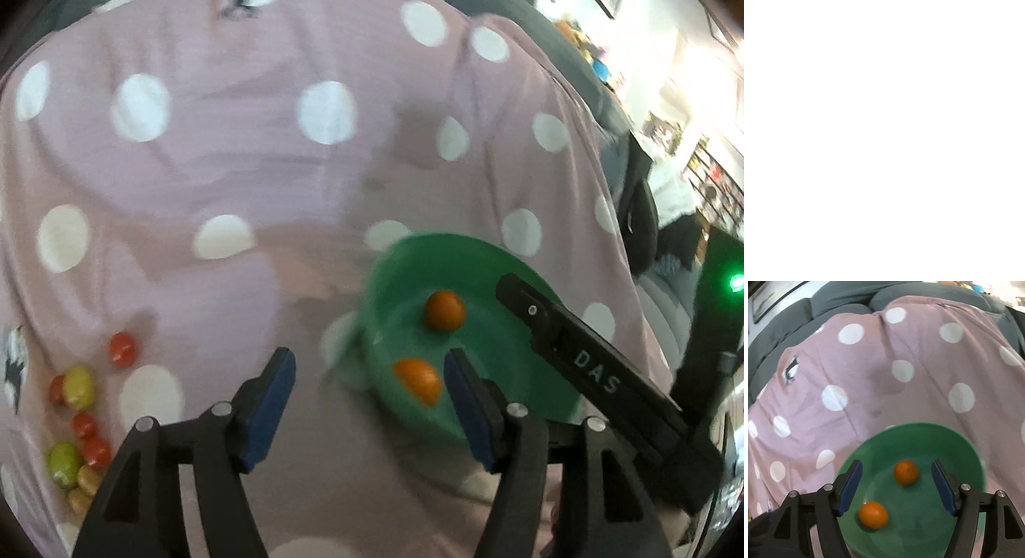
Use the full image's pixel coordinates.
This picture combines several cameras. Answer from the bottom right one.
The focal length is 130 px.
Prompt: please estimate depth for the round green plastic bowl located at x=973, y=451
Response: approx. 130 millimeters

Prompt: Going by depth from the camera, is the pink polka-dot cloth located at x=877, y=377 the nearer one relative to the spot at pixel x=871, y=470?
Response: nope

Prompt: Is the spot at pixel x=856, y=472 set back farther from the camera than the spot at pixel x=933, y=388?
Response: nope

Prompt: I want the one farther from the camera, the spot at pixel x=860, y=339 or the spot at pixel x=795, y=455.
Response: the spot at pixel x=795, y=455

